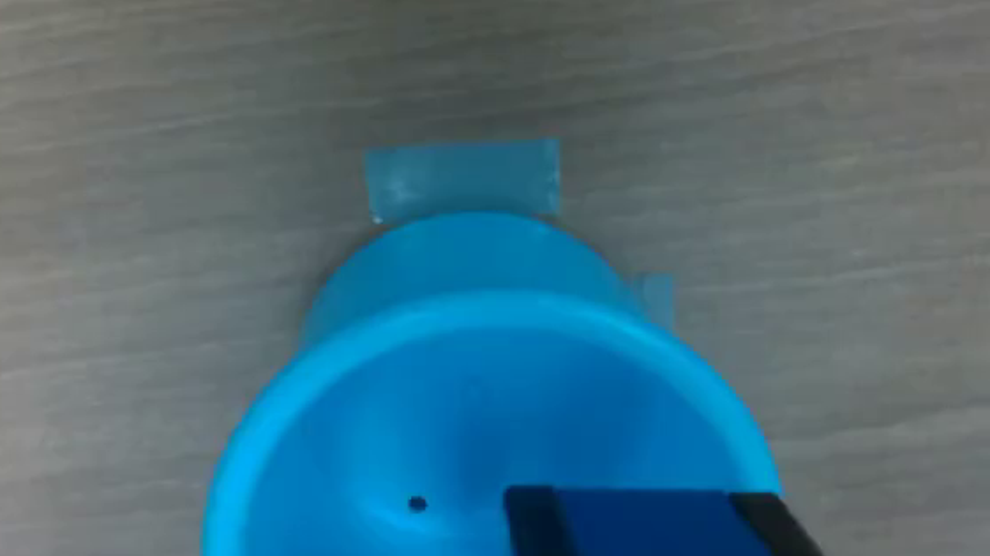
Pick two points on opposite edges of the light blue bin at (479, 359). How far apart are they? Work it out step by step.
Real span ~ 7.7 cm
Edge pixels: (210, 498), (663, 331)
Apparent span = sqrt((663 - 210)**2 + (498 - 331)**2) = 483 px
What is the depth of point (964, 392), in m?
0.26
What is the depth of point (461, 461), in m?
0.26
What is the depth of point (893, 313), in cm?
25.4
